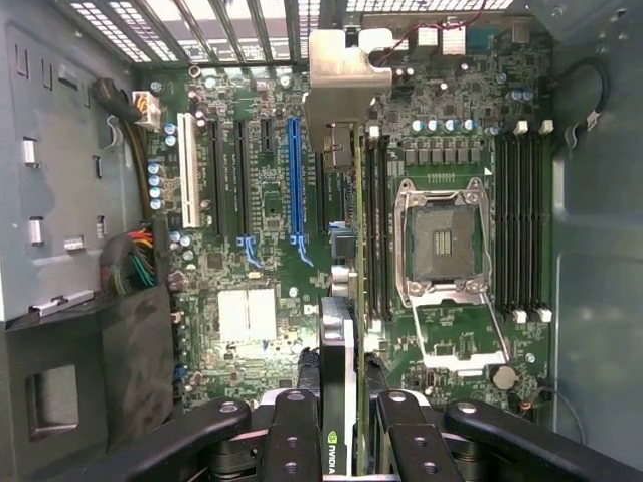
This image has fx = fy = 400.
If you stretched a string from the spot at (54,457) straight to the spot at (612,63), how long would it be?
roughly 0.388 m
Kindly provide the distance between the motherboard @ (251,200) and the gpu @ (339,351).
roughly 0.201 m
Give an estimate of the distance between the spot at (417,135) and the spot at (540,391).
roughly 0.234 m
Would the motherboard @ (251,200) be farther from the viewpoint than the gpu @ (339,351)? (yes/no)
yes
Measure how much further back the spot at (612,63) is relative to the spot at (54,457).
roughly 0.070 m
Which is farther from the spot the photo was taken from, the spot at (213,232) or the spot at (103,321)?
the spot at (213,232)
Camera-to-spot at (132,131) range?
roughly 0.290 m
